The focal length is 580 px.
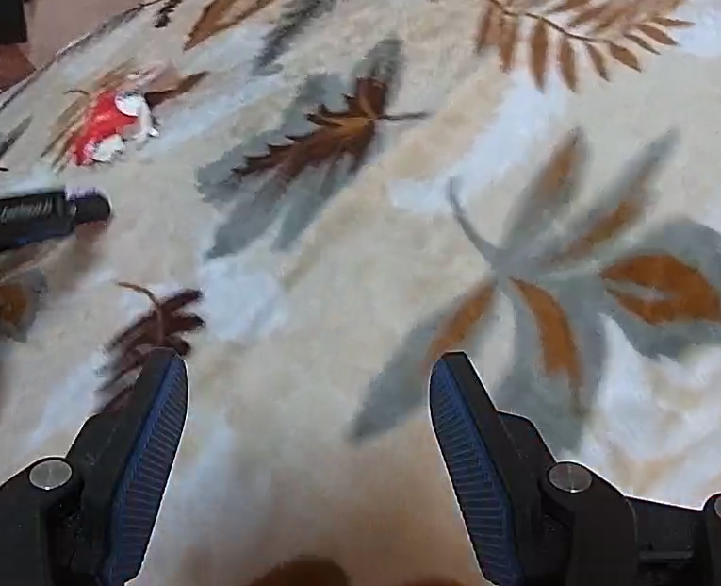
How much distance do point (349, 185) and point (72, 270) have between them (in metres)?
0.181

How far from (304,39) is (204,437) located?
292 millimetres

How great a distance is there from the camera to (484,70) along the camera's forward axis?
301mm

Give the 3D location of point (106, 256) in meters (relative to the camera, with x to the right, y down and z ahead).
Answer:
(-0.152, -0.019, 0.324)

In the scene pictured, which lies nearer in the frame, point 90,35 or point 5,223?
point 5,223

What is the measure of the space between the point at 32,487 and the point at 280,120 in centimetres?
30.4

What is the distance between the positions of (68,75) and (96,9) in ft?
0.431

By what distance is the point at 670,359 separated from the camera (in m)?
0.183

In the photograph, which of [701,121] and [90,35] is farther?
[90,35]

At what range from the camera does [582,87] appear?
0.269 m

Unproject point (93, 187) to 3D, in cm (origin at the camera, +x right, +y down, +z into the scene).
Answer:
(-18.6, -7.0, 36.9)

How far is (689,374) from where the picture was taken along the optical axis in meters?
0.178

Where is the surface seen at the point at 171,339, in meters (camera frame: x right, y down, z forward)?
(-0.090, 0.024, 0.267)

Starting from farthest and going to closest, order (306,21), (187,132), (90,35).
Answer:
1. (90,35)
2. (306,21)
3. (187,132)

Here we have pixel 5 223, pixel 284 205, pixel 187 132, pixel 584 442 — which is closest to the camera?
pixel 584 442

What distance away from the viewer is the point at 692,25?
265 millimetres

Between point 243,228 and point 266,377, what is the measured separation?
0.316 feet

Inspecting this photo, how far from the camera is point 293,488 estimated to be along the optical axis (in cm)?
20.5

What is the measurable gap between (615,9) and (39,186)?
0.426 metres

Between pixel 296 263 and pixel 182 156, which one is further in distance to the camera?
pixel 182 156

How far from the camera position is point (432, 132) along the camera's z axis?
0.289 meters

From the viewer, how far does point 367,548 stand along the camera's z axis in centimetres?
18.5

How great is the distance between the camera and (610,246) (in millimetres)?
216
